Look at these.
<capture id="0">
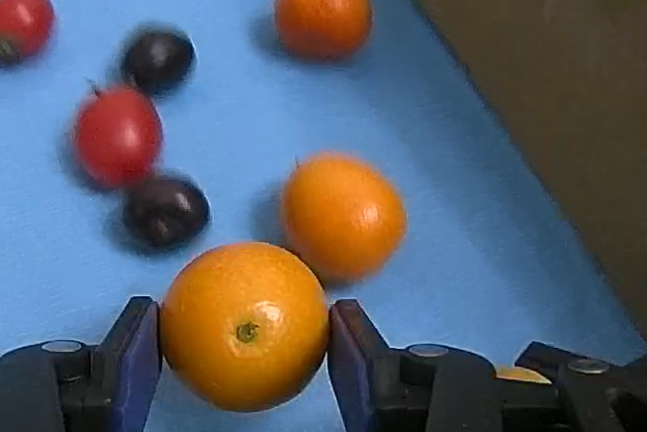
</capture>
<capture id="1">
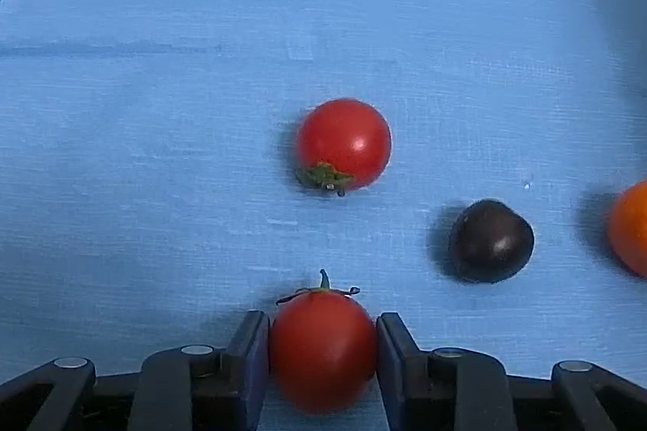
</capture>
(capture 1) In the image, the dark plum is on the right.
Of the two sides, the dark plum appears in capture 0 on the left.
